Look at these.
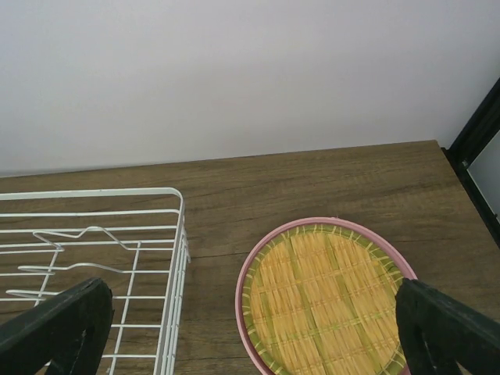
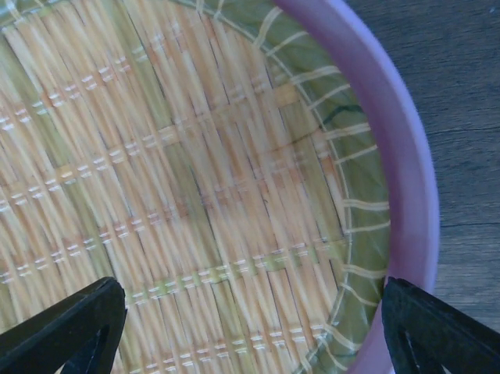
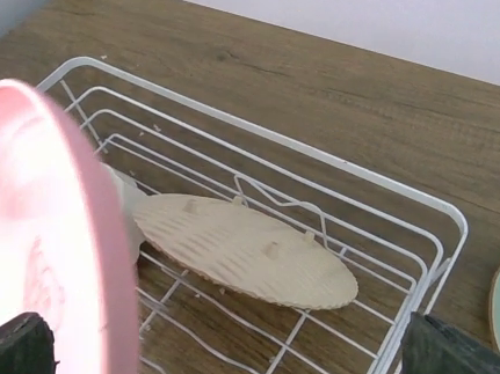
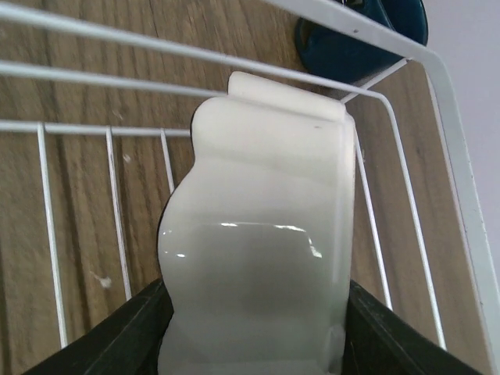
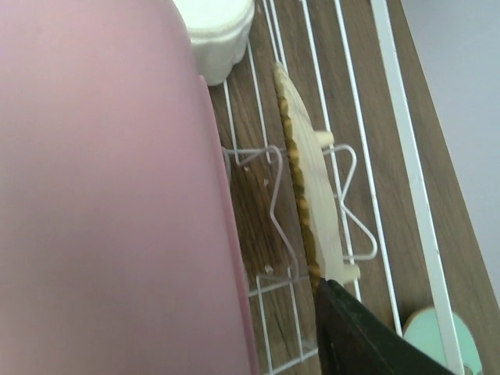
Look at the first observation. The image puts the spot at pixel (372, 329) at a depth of 311 mm.
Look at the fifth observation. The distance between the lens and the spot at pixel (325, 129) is 338 mm.
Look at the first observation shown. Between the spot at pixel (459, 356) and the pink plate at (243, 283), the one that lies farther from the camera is the pink plate at (243, 283).
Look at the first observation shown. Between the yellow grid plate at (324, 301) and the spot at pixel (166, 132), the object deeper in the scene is the spot at pixel (166, 132).
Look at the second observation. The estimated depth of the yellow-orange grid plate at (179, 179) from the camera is 114 mm.
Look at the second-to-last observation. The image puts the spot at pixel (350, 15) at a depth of 126 mm.
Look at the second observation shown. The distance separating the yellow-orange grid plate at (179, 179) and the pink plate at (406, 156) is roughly 80 mm.
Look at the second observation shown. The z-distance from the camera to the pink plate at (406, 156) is 101 mm.
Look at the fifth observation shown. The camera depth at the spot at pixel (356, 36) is 400 mm.
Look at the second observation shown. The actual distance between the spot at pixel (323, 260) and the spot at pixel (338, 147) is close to 39 mm.
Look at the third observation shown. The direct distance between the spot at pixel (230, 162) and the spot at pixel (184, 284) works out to 150 mm.
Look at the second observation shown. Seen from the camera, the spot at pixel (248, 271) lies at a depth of 112 mm.
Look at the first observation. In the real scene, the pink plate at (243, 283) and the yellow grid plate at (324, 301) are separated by 91 mm, point to point.
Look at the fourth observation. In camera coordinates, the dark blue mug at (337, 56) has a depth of 262 mm.
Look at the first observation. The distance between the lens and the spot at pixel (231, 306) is 362 mm.
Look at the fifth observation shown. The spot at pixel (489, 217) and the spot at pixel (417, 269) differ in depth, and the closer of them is the spot at pixel (417, 269).
